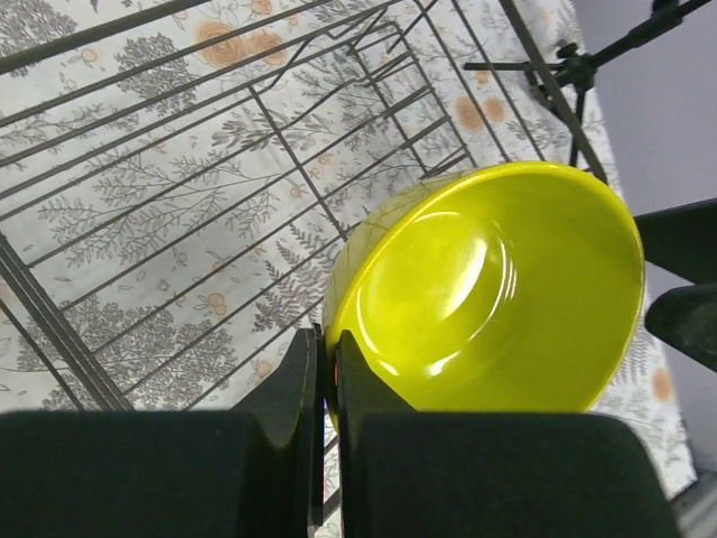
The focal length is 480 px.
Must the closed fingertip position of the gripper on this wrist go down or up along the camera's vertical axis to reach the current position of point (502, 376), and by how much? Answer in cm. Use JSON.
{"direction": "down", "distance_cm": 2.2}

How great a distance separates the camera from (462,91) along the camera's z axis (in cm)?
50.8

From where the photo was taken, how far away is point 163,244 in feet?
1.060

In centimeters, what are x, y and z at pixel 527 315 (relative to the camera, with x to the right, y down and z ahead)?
(6.7, 1.9, 19.6)

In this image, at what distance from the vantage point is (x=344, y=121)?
0.421m

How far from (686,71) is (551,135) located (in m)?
0.200

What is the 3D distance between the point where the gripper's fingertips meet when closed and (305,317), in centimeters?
22.4

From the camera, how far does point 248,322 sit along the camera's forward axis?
345 millimetres

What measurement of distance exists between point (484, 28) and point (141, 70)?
1.266ft

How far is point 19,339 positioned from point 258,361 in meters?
0.148

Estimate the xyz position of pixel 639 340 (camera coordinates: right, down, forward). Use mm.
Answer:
(340, 87, 597)

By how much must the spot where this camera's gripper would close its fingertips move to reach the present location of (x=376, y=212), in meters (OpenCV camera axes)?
(0.015, -0.038, 0.000)

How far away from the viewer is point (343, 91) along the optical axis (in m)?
0.427

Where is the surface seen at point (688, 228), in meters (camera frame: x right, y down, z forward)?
(0.137, -0.017, 0.206)

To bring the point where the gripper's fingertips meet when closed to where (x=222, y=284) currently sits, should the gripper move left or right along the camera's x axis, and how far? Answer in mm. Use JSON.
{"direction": "left", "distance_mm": 88}

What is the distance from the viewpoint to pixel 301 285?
37.3 cm

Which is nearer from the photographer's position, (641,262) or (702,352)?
(702,352)

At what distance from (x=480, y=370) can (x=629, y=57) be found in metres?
0.642

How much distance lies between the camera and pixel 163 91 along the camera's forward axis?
0.341m

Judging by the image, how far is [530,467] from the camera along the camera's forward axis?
0.032 m

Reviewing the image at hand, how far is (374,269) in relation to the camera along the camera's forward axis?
0.179 metres

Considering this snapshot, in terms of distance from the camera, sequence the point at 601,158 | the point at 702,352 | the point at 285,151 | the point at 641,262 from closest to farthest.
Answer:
the point at 702,352 < the point at 641,262 < the point at 285,151 < the point at 601,158

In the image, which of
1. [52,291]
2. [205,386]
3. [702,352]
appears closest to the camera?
[702,352]

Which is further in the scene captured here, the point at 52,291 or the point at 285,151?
the point at 285,151

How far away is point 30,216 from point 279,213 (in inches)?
6.53

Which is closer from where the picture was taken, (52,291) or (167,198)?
(52,291)
